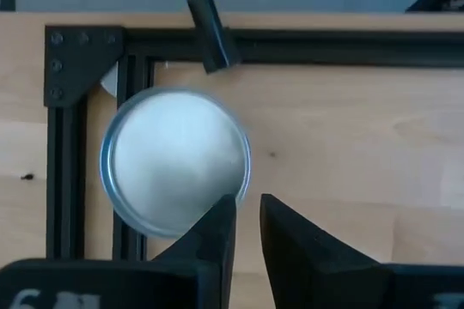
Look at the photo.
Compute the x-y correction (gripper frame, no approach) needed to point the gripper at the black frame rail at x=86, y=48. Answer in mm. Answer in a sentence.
Aligning the claw with the black frame rail at x=86, y=48 in the gripper's frame takes 107 millimetres left and 61 millimetres up.

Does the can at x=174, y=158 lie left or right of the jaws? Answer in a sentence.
With respect to the fingers, the can at x=174, y=158 is located on the left.

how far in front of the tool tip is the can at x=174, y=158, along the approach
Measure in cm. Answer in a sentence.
The fingertips would come level with the can at x=174, y=158 after a forward move of 2.5 centimetres.

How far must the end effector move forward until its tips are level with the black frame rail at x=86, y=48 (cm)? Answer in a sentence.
The approach-axis offset between the TCP and the black frame rail at x=86, y=48 is 11.7 centimetres.

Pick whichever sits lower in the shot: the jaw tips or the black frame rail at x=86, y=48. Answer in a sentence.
The jaw tips are lower in the shot.

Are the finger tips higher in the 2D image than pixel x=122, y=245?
Yes.

